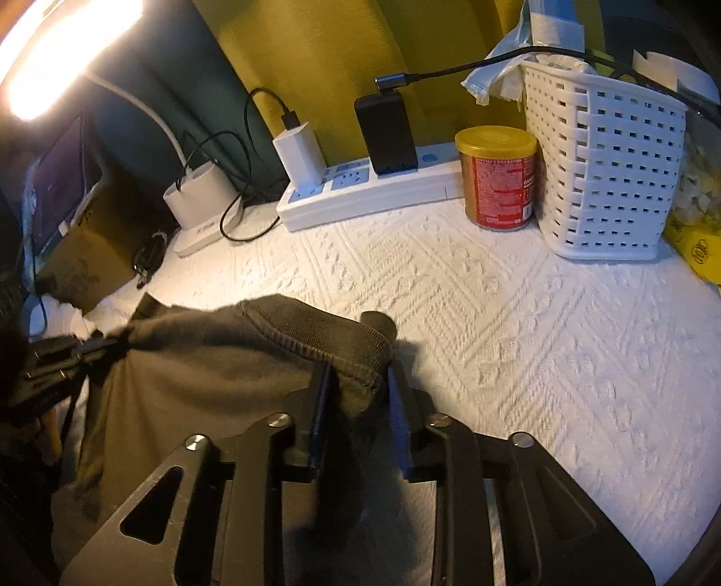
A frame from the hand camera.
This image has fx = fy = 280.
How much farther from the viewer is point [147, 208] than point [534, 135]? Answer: 21.9 centimeters
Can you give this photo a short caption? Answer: A robot gripper holds the edge of a dark brownish garment on a white textured cloth.
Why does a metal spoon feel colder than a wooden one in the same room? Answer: Metal conducts heat away from your skin faster than wood does.
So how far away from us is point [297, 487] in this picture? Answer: 9.9 centimeters
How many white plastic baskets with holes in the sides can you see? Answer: Just one.
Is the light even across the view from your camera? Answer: No, a bright lamp glares at the top left while the lower left corner is quite dark.
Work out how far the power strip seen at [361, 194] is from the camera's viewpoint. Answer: 21.8 centimeters
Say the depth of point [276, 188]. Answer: 31.0 centimeters
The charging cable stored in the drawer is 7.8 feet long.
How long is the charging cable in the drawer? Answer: 7.8 feet.
